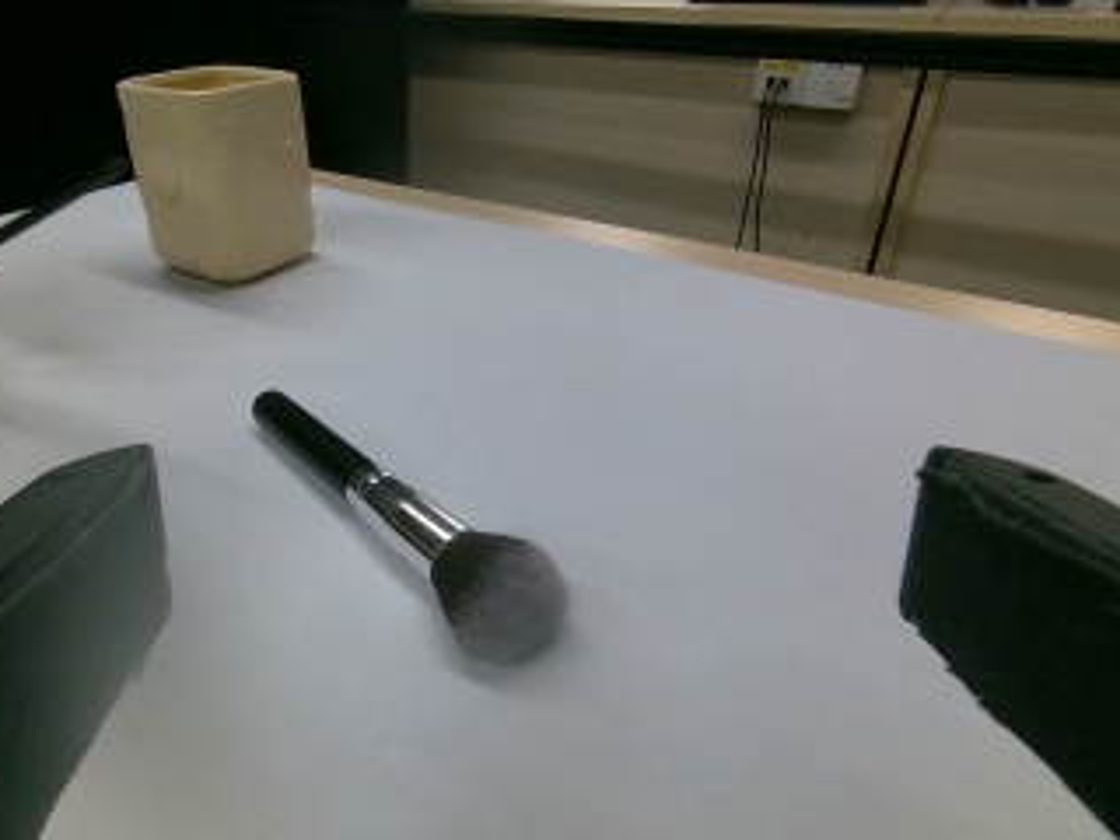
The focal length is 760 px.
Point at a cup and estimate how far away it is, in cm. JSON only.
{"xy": [215, 120], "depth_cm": 39.8}
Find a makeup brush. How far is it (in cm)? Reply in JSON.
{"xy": [495, 575], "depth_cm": 20.3}
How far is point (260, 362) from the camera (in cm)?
36.5
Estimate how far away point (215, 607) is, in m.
0.23
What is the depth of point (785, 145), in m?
1.36
